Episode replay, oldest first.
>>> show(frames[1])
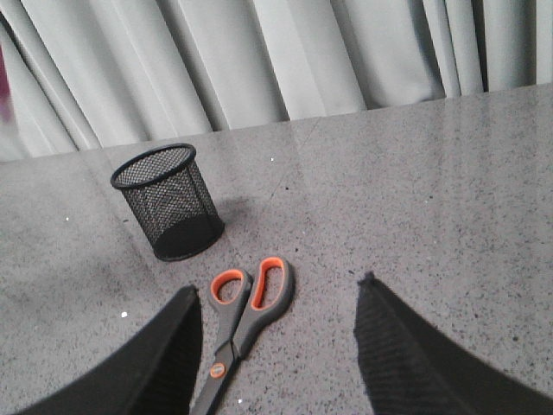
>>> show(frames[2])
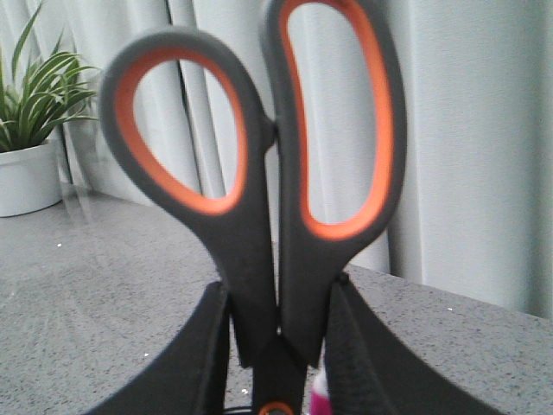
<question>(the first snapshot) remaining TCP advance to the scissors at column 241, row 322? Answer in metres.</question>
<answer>Roughly 0.179 metres.</answer>
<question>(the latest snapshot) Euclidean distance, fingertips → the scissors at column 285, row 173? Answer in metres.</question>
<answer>Distance is 0.042 metres.</answer>
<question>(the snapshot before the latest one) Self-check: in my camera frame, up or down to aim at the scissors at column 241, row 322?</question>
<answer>In the picture, down.</answer>
